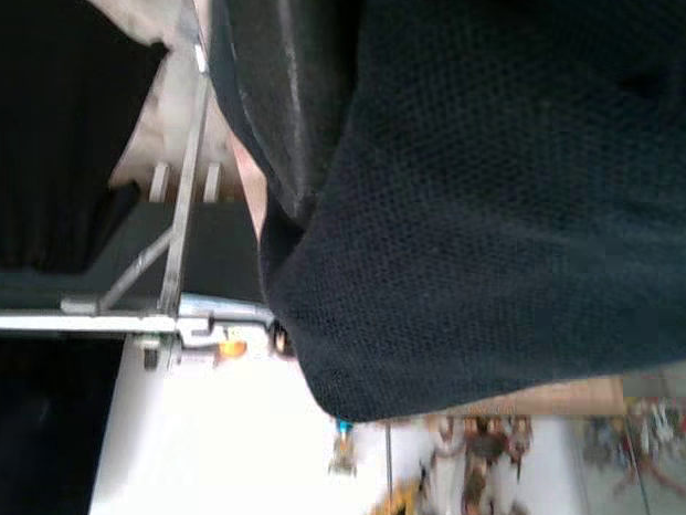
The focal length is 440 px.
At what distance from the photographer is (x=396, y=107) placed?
6.9 cm

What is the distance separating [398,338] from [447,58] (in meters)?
0.046

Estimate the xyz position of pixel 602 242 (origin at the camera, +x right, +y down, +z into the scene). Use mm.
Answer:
(45, -3, 77)

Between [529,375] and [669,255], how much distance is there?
33 millimetres

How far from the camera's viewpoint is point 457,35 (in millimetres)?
63

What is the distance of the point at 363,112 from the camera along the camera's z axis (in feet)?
0.236

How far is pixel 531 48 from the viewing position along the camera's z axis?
0.207 feet

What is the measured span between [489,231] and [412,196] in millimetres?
15

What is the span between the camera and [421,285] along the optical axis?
7.9 centimetres

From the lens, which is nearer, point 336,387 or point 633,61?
point 633,61

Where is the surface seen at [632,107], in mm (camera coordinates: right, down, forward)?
(43, -22, 65)

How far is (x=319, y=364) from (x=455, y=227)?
0.036 metres

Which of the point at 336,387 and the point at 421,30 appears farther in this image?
the point at 336,387

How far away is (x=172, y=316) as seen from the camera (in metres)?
0.726

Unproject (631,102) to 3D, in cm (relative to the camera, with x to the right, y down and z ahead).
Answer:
(4.2, -2.3, 6.5)

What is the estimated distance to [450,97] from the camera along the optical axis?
67mm

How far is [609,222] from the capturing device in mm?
74

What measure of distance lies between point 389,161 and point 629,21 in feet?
0.127

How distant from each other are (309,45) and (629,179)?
0.056 metres

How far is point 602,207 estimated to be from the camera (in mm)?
72

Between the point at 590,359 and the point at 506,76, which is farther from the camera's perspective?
the point at 590,359
